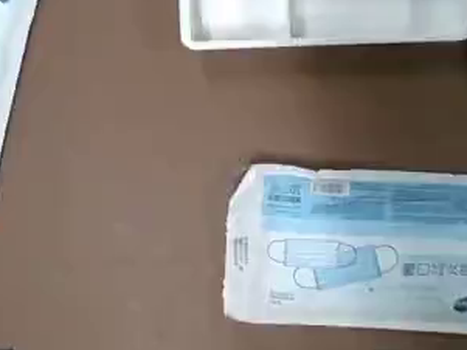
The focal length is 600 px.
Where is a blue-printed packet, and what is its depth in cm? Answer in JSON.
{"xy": [362, 250], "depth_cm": 52.1}
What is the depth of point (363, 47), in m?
0.516
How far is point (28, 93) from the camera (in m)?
0.531
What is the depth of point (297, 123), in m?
0.525
